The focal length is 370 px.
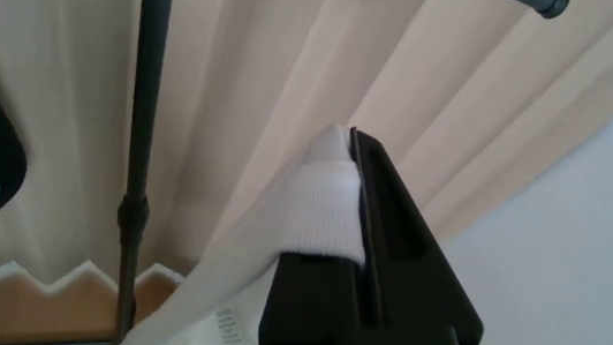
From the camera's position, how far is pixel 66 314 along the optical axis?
971mm

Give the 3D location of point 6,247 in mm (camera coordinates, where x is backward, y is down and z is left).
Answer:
(-914, 183, 737)

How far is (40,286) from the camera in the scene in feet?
3.24

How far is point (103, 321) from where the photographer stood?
3.254 ft

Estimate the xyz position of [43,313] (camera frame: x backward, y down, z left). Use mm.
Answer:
(-953, 358, 671)

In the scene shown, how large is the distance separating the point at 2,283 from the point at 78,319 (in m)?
0.21

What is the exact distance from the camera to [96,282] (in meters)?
1.05

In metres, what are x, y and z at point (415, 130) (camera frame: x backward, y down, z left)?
(-0.766, -0.087, -0.229)

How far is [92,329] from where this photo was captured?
97.3 cm

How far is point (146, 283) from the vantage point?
1102 millimetres

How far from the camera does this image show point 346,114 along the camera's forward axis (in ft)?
2.30

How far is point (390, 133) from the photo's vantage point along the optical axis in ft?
2.50

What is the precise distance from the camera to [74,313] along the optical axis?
979 millimetres
